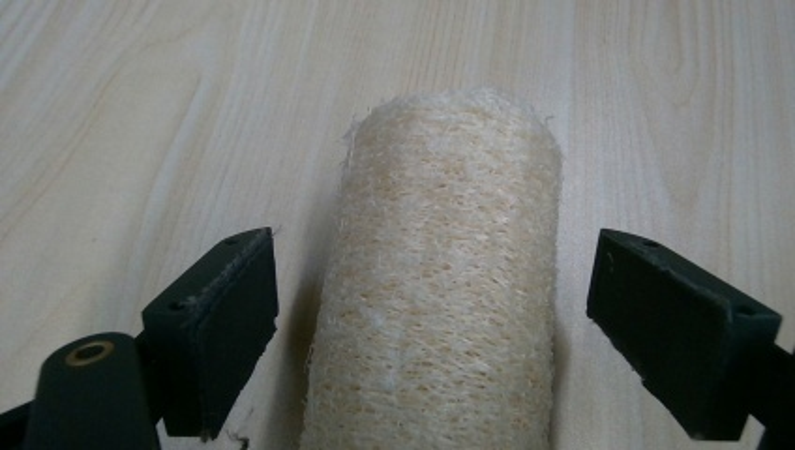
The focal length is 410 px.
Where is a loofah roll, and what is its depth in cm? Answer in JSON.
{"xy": [432, 366], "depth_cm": 6.3}
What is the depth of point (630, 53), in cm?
14.5
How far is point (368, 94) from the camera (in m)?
0.136
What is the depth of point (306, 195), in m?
0.123
